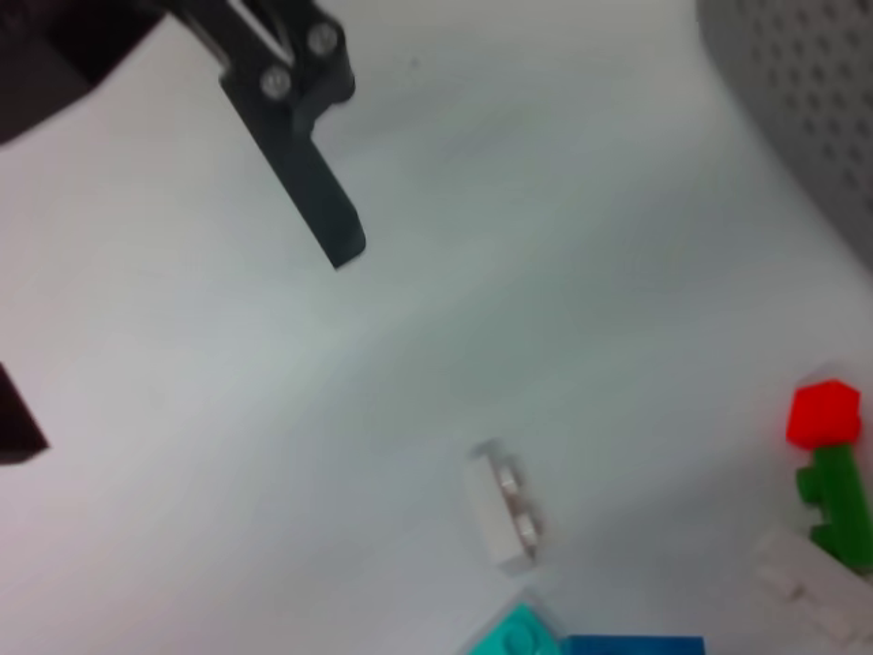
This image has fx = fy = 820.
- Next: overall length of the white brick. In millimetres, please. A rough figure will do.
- 42 mm
